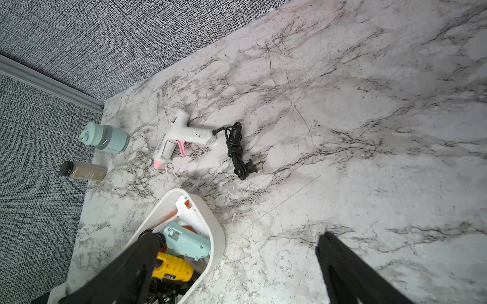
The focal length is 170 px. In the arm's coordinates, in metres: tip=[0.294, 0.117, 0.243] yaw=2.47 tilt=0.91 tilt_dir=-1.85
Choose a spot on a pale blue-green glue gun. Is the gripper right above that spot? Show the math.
Pale blue-green glue gun: at (184, 241)
Where the gripper would land: (297, 225)
Offset right in the picture: about -0.192 m
Offset up in the picture: about -0.028 m
Picture right, in the arm's axes = (cos(yaw), sin(yaw)) = (cos(2.47), sin(2.47)) = (-0.783, 0.622)
Picture up, in the arm's axes = (-sin(yaw), cos(yaw)) = (-0.622, -0.783)
Move = offset right * picture right + offset up * picture up = -0.192 * (-0.783, 0.622) + (-0.028) * (-0.622, -0.783) = (0.168, -0.098) m
Goal = tip + move = (0.294, 0.117) + (0.168, -0.098) = (0.462, 0.019) m
Distance to move = sqrt(0.168^2 + (-0.098)^2) = 0.194 m
Lined up (within 0.02 m)? 0.194 >= 0.02, so no
